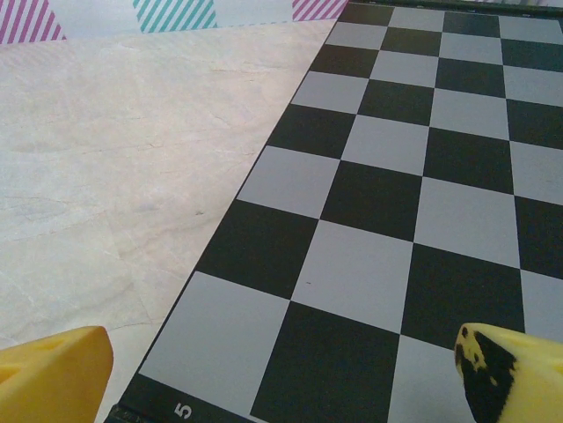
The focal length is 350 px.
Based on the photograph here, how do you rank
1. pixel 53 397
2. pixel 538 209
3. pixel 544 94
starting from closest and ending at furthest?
pixel 53 397
pixel 538 209
pixel 544 94

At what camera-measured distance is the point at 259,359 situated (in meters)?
0.112

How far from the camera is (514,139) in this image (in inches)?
6.83

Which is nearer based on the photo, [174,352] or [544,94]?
[174,352]

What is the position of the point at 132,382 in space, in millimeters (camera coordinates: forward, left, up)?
(111, 47, -55)

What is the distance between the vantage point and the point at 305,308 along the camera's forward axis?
4.83 inches

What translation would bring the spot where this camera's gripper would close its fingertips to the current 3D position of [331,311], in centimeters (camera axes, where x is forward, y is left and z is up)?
(2.9, -1.7, 0.0)

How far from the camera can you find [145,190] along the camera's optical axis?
0.724 ft

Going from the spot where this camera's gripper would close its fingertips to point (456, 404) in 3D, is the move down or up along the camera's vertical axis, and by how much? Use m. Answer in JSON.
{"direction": "down", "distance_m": 0.022}

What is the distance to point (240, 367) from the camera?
111mm

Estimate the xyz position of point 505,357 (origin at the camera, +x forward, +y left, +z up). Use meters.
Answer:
(0.074, -0.049, -0.031)

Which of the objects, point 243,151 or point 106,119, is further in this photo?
point 106,119

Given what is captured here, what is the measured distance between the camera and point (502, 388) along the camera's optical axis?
0.075m

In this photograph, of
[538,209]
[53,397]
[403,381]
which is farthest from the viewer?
[538,209]

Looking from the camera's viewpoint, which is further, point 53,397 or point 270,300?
point 270,300

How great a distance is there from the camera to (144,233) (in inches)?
7.85

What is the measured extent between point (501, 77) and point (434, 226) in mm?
132

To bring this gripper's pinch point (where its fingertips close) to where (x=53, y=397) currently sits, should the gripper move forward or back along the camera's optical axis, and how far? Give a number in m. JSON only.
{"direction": "back", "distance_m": 0.022}

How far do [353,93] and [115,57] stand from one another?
25.7cm

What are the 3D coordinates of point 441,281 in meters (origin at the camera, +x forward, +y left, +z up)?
(0.127, -0.060, -0.025)

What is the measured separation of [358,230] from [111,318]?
125 mm

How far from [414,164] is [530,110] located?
8.3 cm

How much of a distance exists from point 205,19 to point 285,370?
1.313 feet

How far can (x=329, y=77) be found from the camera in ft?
0.715

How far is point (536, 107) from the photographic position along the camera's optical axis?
7.46 inches

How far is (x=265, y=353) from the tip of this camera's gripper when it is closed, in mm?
24

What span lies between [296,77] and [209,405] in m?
0.263
